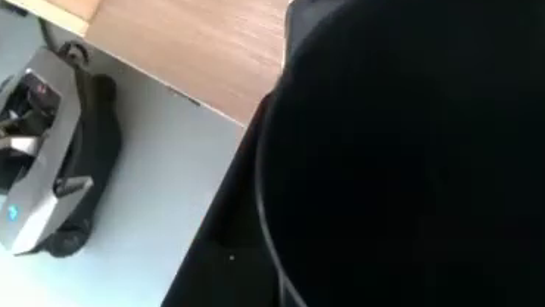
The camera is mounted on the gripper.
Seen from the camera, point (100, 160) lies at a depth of 1.51 metres.
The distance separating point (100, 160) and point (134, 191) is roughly 0.14 metres.
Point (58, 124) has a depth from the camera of 1.47 metres.
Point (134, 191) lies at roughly 1.49 metres from the camera.
